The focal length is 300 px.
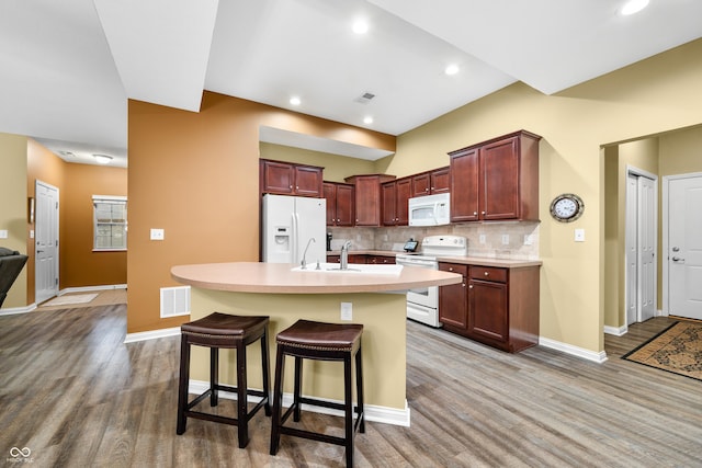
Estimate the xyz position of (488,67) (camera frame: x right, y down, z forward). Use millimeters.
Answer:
(1482, -1795, 3266)

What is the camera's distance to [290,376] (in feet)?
6.89

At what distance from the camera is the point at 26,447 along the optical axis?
1.70m

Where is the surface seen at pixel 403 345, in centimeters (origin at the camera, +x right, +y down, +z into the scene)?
(34, 72, 196)

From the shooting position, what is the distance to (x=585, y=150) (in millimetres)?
3074

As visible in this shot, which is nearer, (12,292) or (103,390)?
(103,390)

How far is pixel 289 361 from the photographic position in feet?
6.92

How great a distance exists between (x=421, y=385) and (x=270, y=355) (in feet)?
4.02

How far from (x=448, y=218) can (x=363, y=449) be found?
3.15 meters

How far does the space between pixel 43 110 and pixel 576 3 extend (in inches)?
230

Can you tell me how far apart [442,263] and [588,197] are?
162 centimetres

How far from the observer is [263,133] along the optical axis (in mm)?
4426

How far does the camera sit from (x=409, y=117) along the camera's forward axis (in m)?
4.66

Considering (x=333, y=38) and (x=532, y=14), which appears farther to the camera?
(x=333, y=38)

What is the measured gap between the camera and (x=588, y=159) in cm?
305

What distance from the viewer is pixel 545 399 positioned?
7.29 ft

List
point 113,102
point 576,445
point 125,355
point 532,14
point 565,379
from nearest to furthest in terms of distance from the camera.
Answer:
point 576,445 → point 532,14 → point 565,379 → point 125,355 → point 113,102

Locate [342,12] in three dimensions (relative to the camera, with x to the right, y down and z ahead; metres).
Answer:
(-0.07, -1.78, 2.44)

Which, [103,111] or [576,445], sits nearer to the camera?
[576,445]

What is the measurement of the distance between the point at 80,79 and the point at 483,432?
16.1 ft

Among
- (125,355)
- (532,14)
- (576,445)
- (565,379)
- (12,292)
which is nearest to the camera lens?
(576,445)

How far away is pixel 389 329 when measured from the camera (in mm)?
1952

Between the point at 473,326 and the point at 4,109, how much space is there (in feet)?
20.8
